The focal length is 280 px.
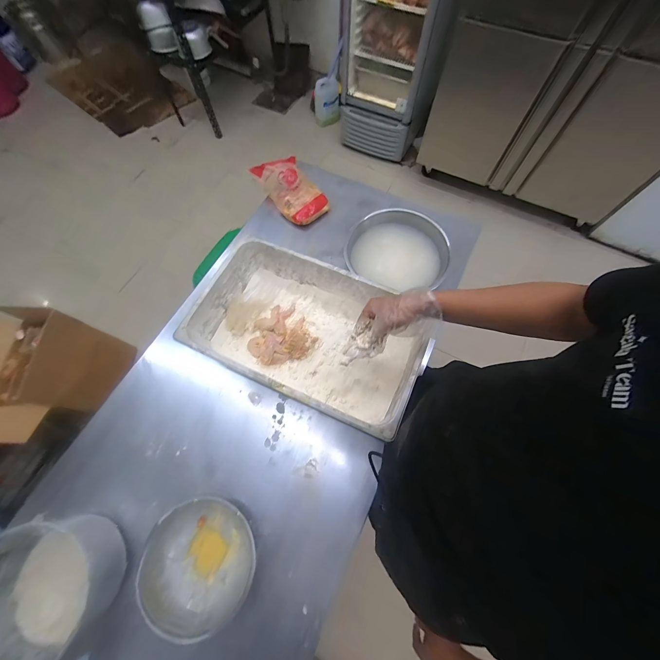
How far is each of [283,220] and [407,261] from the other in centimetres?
43.1

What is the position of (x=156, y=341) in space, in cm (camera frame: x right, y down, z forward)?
(-48.6, 3.3, 78.3)

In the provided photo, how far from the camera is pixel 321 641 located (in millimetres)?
1165

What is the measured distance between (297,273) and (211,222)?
194.2 centimetres

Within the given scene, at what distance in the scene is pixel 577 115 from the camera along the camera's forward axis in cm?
139.7

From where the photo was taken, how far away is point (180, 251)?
2.255 metres

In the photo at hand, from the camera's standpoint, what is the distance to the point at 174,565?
60.4cm

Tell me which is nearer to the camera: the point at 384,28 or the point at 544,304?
the point at 544,304

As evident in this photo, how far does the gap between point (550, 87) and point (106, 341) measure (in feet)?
8.363

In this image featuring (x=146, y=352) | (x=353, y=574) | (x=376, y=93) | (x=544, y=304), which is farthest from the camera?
(x=376, y=93)

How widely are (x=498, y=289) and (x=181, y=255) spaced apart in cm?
238.8

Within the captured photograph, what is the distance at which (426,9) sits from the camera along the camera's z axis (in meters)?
1.532

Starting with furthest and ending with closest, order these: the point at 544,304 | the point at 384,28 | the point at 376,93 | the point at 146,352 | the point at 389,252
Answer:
the point at 376,93 → the point at 384,28 → the point at 389,252 → the point at 146,352 → the point at 544,304

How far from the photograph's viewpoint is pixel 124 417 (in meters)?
0.682

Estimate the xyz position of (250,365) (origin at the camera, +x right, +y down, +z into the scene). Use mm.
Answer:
(-207, 93, 729)

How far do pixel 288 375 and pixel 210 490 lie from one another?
311mm

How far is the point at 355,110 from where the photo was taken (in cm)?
209.8

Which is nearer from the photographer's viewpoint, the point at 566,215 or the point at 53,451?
the point at 53,451

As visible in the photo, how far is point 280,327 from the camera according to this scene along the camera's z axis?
2.487 feet

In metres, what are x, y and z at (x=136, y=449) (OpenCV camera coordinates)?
(-0.461, 0.286, 0.667)

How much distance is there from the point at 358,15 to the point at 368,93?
0.403m

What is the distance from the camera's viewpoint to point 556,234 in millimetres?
1945

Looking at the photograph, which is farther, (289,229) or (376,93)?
(376,93)
